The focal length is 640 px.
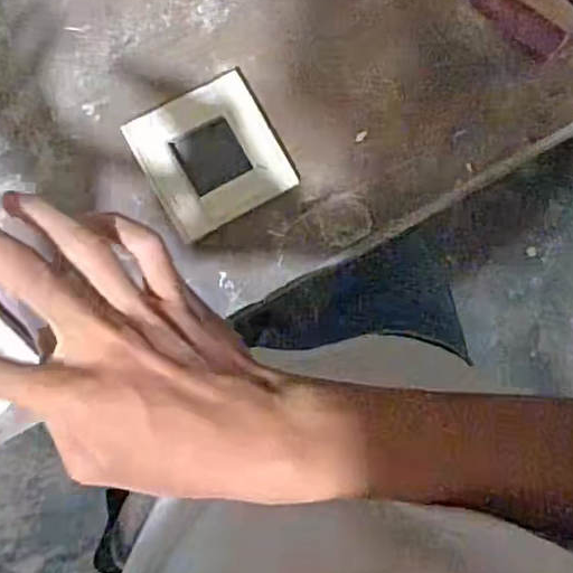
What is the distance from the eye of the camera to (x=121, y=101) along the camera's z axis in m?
0.562

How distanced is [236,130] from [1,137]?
0.670 feet

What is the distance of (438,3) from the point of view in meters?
0.560

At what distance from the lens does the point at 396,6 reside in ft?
1.861

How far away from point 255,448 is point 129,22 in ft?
1.393

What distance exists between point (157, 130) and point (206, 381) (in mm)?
309

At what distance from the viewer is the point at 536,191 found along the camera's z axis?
1421 millimetres

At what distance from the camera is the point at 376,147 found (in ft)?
1.894

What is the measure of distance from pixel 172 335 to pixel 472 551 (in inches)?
6.31

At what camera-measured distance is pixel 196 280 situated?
0.567 meters

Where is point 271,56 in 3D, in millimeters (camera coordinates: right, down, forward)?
(-14, -215, 567)

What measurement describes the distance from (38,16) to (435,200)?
40.3 centimetres

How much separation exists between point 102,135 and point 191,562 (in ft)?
1.120

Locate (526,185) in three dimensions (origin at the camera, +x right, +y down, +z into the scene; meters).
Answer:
(0.561, -0.237, 1.425)

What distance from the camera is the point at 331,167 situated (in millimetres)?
572

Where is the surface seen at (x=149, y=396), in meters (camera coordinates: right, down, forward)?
(-0.058, 0.044, 0.293)

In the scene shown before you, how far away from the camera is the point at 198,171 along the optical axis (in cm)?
55.1

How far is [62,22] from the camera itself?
55.4 cm
